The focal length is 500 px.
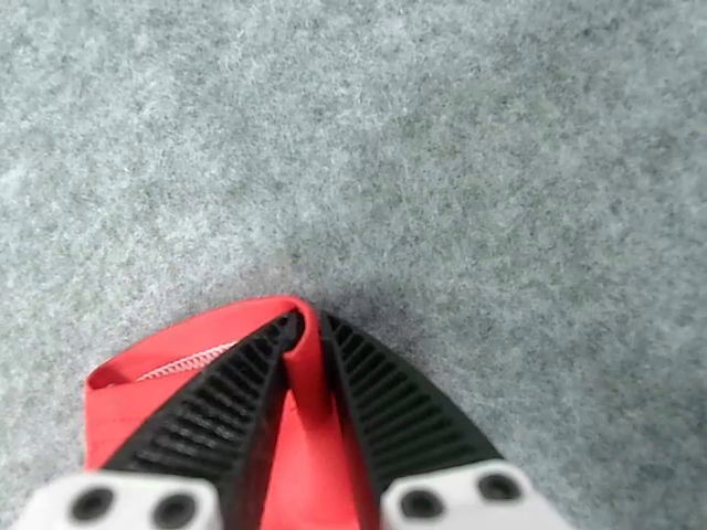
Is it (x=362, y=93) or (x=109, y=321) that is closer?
(x=362, y=93)

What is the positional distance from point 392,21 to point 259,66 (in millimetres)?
42

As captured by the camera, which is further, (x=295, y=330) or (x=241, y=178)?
(x=241, y=178)

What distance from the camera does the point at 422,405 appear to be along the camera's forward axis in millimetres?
97

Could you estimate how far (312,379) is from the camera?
0.408ft

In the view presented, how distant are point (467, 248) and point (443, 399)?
0.172ft

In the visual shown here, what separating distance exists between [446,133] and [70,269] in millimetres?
133

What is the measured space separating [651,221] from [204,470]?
11.7cm

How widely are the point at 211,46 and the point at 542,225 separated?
11.1 cm

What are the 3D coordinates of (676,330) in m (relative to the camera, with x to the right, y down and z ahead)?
(0.082, 0.018, 0.125)

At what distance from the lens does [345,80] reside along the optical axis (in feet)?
0.48

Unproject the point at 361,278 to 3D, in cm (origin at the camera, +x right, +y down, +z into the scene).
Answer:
(0.4, 0.6, 14.6)

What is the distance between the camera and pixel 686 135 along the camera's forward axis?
124mm

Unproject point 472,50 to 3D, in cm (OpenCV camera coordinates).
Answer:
(3.4, -5.6, 13.7)

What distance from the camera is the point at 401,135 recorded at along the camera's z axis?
0.467 feet

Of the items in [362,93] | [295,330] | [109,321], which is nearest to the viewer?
[295,330]

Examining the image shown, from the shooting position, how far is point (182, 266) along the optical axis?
0.529 feet

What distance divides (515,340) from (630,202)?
4.5 centimetres

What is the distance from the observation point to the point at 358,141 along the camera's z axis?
14.6 centimetres

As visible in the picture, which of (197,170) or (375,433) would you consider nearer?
(375,433)

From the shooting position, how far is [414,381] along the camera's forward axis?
0.340 ft

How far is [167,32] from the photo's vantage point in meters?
0.16

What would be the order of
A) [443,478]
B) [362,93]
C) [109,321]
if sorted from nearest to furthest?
[443,478] → [362,93] → [109,321]
